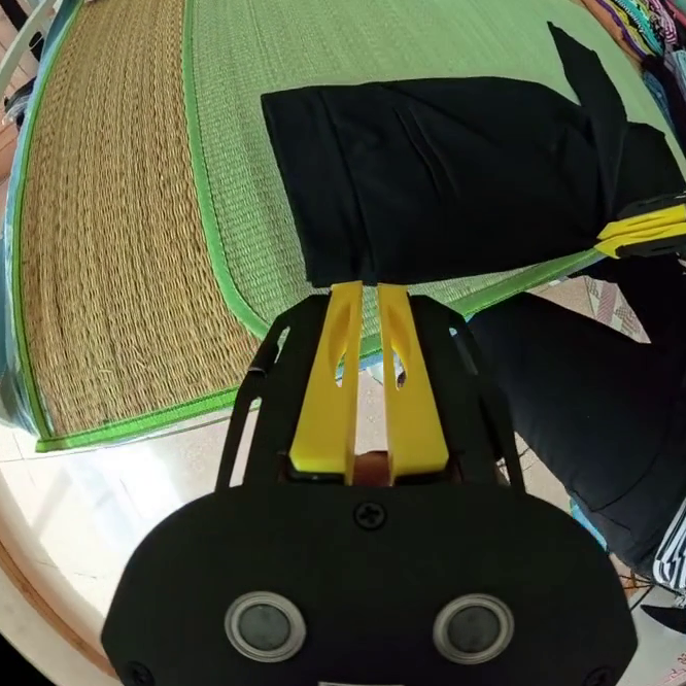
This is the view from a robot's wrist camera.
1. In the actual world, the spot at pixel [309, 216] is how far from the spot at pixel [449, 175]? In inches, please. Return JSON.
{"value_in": 6.3}
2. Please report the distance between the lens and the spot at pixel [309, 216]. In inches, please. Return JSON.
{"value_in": 9.5}
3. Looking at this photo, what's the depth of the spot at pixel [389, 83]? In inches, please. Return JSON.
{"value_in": 9.6}
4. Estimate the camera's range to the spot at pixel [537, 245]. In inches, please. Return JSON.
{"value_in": 10.8}
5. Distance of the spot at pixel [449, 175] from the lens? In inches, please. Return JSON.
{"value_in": 10.2}
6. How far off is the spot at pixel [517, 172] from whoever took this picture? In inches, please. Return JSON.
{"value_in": 10.4}
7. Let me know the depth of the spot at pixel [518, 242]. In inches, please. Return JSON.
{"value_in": 10.7}
